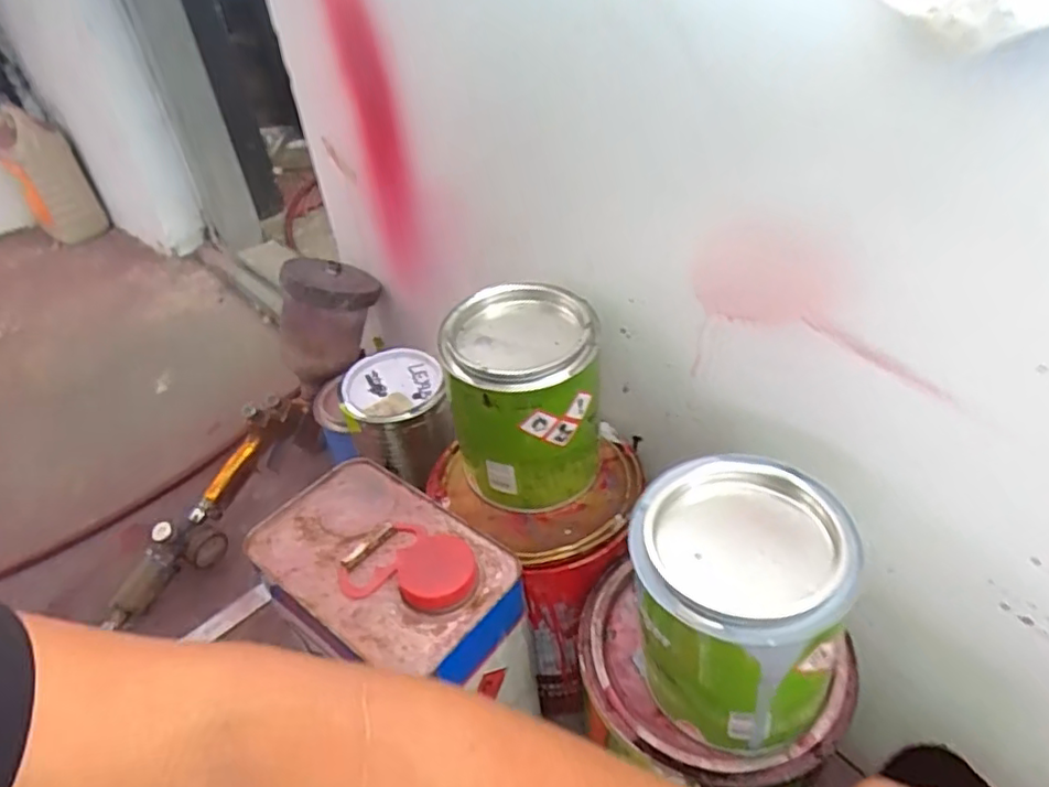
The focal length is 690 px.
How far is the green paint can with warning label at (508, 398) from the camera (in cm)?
50.0
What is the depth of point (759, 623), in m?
0.327
